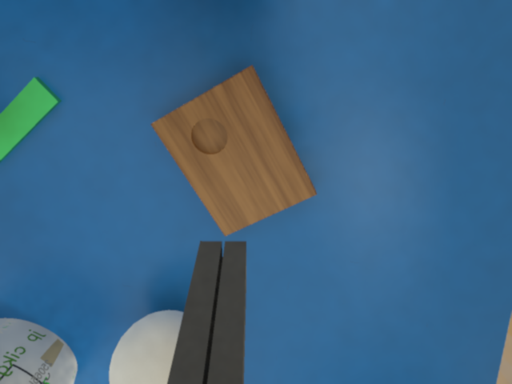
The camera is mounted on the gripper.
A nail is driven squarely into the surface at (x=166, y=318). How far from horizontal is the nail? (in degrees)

~16°

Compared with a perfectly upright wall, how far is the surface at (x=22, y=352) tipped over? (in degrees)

~8°

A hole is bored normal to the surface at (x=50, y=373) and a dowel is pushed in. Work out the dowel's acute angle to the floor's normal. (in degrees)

~82°

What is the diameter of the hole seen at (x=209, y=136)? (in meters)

~0.02 m

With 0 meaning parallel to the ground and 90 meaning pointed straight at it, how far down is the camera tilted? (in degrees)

~66°

